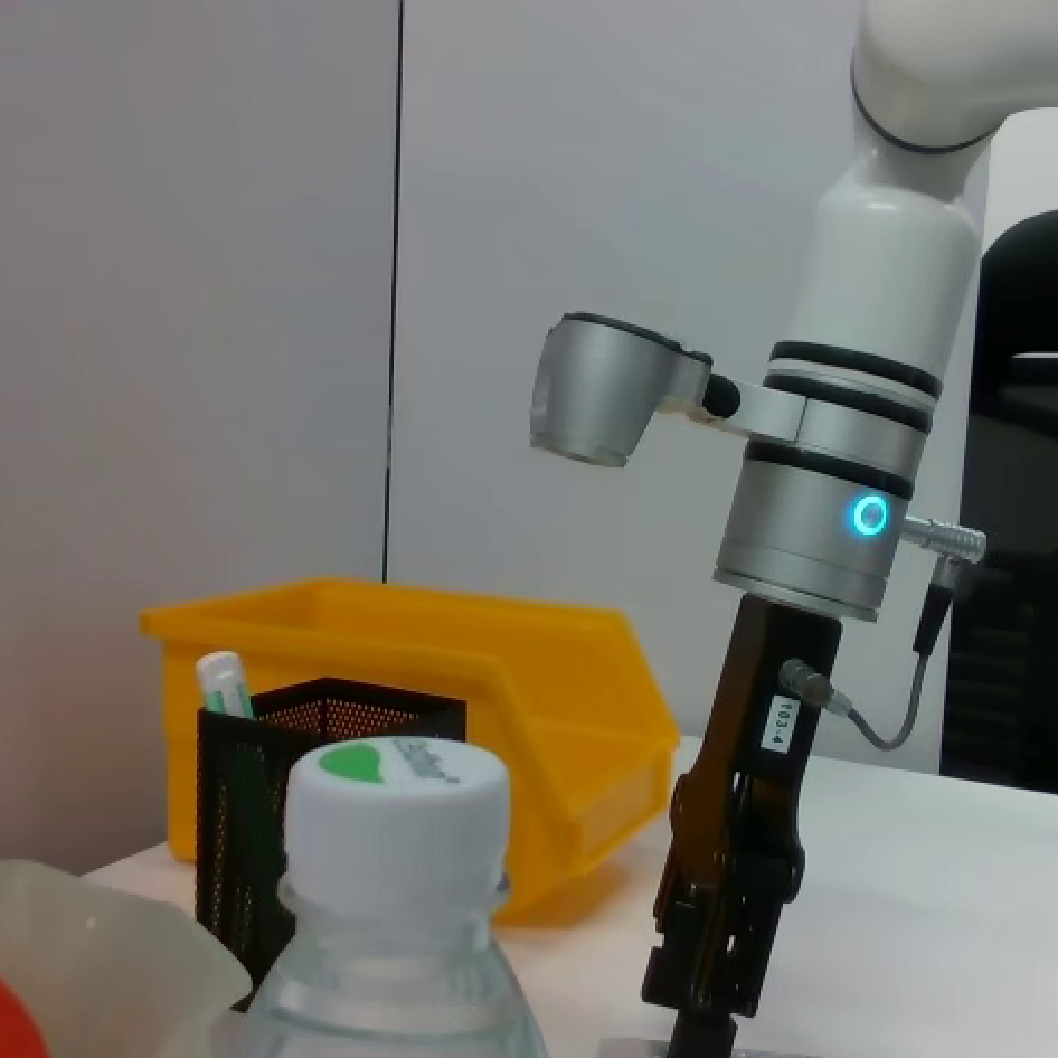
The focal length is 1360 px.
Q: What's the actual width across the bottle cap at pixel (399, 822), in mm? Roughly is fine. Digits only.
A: 31
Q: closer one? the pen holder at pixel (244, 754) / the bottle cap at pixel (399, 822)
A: bottle cap
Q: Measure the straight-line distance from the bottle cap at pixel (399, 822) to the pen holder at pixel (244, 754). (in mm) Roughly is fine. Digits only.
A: 313
